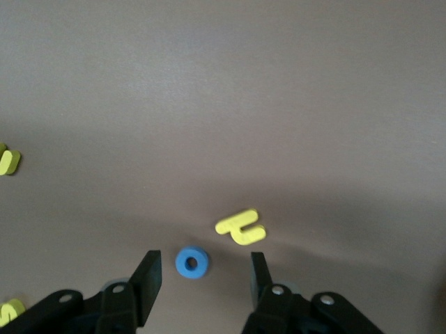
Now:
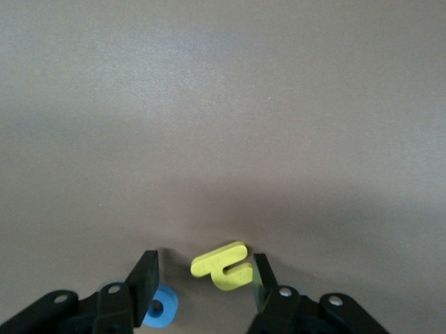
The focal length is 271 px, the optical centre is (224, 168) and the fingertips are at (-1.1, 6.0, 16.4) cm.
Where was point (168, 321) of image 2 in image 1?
[202, 273]
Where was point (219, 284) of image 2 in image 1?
[237, 240]
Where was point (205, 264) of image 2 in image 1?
[225, 224]
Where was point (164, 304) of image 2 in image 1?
[197, 259]
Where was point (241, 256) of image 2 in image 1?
[254, 219]
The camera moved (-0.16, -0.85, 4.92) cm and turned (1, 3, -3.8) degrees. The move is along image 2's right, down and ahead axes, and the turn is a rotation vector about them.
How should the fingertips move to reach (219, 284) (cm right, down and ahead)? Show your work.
Match in image 1: (237, 240)
Lens distortion: small
Corrected for the turn = (237, 240) rotated by (-1, -3, 3.8) degrees = (218, 245)
Shift in y = 245 - 284 = -39 px
Pixels from centre = 245 - 168 = 77 px
Depth = (focal length × move down - pixels from centre × move ahead) / shift = (271 × (-0.85) - 77 × 4.92) / (-39) = (-230.35 - 378.84) / (-39) = -609.19 / (-39) = 15.6 cm
Right of the camera = (x - centre x) × depth / focal length = (219 - 224) × 15.6 / 271 = -0.3 cm
Down from the camera = (y - centre y) × depth / focal length = (284 - 168) × 15.6 / 271 = 6.7 cm
From the fingertips = (right, down, depth) - fingertips = (-0.3, 6.7, 15.6) - (-1.1, 6.0, 16.4) = (0.8, 0.7, -0.8) cm
Between the fingers? yes
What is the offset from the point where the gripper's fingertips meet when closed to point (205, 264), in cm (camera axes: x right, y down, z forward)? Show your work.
Match in image 1: (225, 224)
Lens distortion: small
Corrected for the turn = (225, 224) rotated by (-1, -3, 3.8) degrees = (207, 229)
Shift in y = 229 - 264 = -35 px
Pixels from centre = 229 - 168 = 61 px
Depth = (focal length × move down - pixels from centre × move ahead) / shift = (271 × (-0.85) - 61 × 4.92) / (-35) = (-230.35 - 300.12) / (-35) = -530.47 / (-35) = 15.2 cm
Right of the camera = (x - centre x) × depth / focal length = (205 - 224) × 15.2 / 271 = -1.1 cm
Down from the camera = (y - centre y) × depth / focal length = (264 - 168) × 15.2 / 271 = 5.4 cm
From the fingertips = (right, down, depth) - fingertips = (-1.1, 5.4, 15.2) - (-1.1, 6.0, 16.4) = (0.0, -0.6, -1.2) cm
Between the fingers? yes
